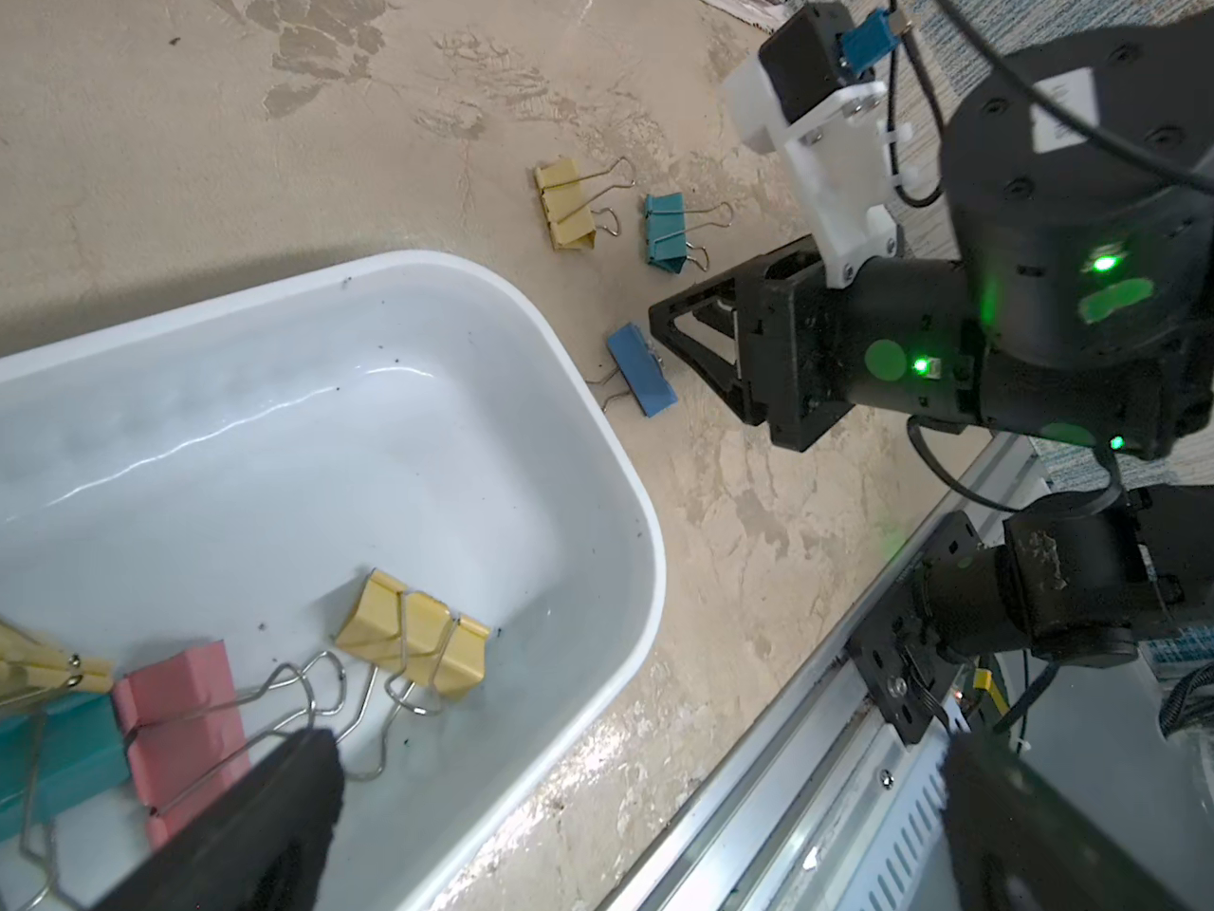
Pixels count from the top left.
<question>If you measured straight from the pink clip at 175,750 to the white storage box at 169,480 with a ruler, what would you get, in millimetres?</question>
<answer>79 mm</answer>
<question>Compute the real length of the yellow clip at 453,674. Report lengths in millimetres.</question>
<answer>51 mm</answer>
